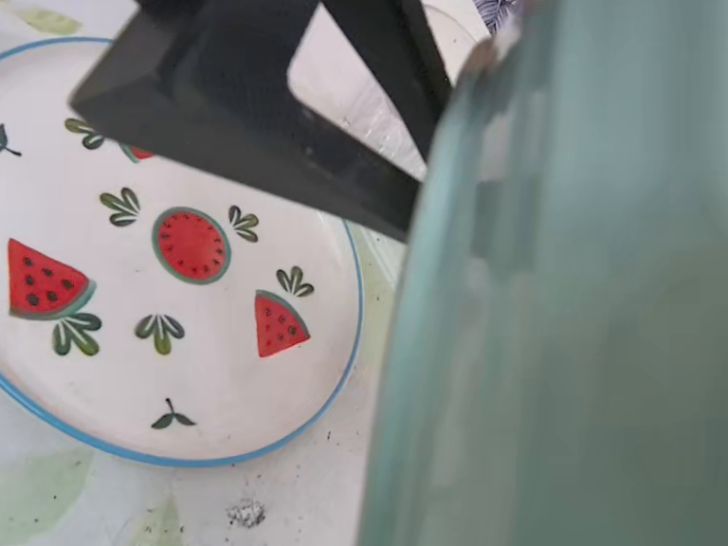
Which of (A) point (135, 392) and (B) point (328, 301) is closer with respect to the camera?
(A) point (135, 392)

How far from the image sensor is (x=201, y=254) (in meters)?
0.326

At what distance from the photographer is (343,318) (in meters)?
0.361

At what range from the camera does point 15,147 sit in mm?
291

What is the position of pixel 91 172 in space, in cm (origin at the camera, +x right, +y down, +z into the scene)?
(-12.7, -4.4, 31.0)

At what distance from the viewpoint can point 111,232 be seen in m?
0.302

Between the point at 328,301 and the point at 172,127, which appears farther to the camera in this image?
the point at 328,301

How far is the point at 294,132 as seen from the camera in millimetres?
86

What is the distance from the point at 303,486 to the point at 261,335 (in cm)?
7.5

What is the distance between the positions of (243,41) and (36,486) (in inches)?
9.35

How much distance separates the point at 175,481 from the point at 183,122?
0.810 feet

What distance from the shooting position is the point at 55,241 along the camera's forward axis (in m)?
0.283

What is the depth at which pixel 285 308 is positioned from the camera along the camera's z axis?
342 mm

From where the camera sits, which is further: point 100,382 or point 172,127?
point 100,382

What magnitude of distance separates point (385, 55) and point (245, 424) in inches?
8.41

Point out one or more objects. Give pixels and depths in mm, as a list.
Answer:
- watermelon plate (147, 299): 297 mm

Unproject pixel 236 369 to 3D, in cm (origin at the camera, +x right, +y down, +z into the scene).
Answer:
(-5.9, 4.3, 30.8)

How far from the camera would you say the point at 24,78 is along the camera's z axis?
30.0 cm
